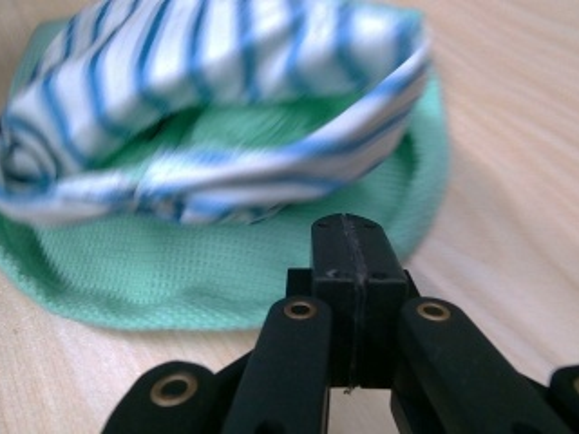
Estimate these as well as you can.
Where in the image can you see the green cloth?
(x=192, y=266)
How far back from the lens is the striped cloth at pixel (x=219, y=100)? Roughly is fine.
100 millimeters
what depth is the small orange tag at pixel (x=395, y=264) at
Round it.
not in the image
